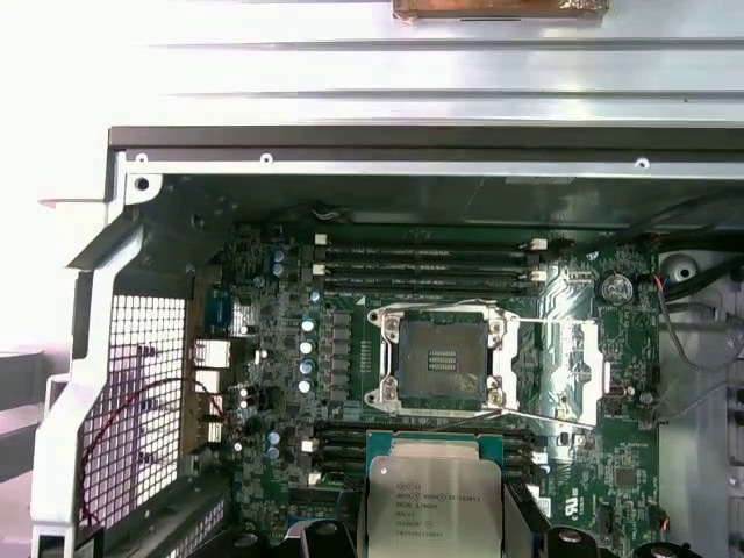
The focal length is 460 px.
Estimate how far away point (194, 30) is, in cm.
35.3
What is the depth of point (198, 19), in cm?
35.3
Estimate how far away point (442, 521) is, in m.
0.138
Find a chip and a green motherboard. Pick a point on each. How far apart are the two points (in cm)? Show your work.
Chip: pixel (443, 357), depth: about 30.8 cm
Green motherboard: pixel (310, 291), depth: about 31.5 cm
Offset across the image: about 10.0 cm
Depth offset = 31.5 - 30.8 = 0.7 cm
Straight-line distance = sqrt(offset across the image^2 + depth offset^2) = sqrt(10.0^2 + 0.7^2) = 10.0 cm
